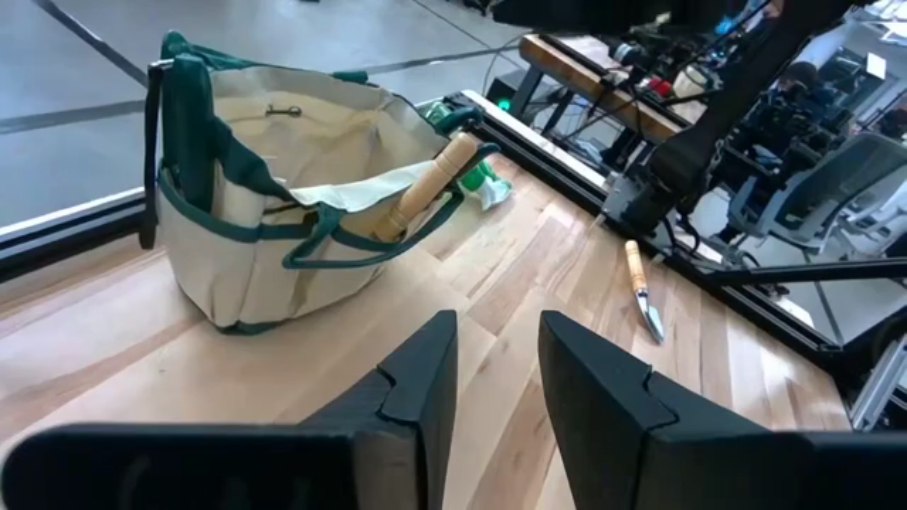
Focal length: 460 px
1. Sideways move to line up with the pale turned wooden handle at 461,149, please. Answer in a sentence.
Lining my fingers up with the pale turned wooden handle at 461,149 takes a sideways move of 0.8 cm to the left.
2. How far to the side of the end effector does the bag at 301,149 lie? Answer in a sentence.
Seen from the wrist camera, the bag is offset from the fingertips by 13.9 cm to the left.
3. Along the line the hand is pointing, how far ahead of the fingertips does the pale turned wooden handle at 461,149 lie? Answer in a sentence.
Along the gripper's pointing direction, the pale turned wooden handle at 461,149 lies ahead of the fingertips by 16.6 cm.
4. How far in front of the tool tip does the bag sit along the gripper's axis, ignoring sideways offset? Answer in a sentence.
To be level with the bag, the gripper must still advance 28.7 cm.
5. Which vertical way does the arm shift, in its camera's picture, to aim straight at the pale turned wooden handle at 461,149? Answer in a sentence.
To line up on the pale turned wooden handle at 461,149, the camera view shows the gripper should go up.
